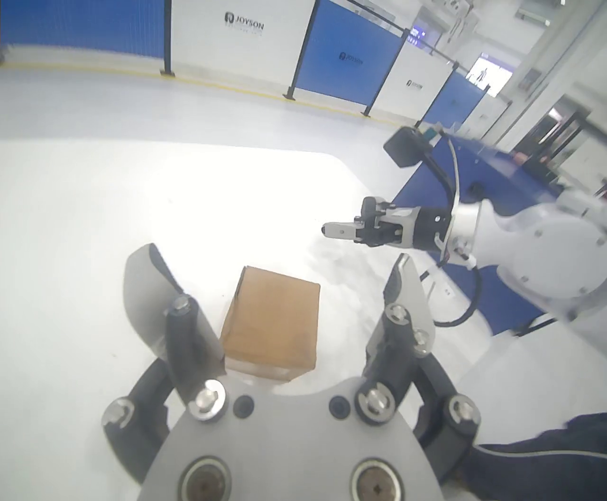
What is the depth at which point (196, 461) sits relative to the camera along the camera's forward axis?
49 mm

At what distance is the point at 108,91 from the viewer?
1.768 m

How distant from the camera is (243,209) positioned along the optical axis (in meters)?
0.402

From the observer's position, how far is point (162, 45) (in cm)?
214.9

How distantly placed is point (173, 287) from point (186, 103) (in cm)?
257.5

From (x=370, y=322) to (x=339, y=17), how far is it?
3503mm

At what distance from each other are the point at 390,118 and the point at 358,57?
1254 millimetres

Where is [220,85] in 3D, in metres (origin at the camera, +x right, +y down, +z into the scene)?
(-0.873, -1.940, 2.596)

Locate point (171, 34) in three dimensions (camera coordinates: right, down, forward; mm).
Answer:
(-1228, -2147, 2091)

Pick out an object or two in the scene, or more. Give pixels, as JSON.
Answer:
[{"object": "carton", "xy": [272, 322]}]

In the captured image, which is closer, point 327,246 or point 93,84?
point 327,246

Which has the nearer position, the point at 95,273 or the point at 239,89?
the point at 95,273

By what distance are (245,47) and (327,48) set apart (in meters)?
1.005

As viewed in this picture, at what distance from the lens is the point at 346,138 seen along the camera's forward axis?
9.178 ft

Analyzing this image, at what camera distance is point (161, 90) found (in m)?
2.073

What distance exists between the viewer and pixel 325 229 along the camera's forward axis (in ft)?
1.014

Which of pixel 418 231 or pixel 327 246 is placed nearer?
pixel 418 231

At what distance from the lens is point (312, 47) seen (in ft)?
8.527
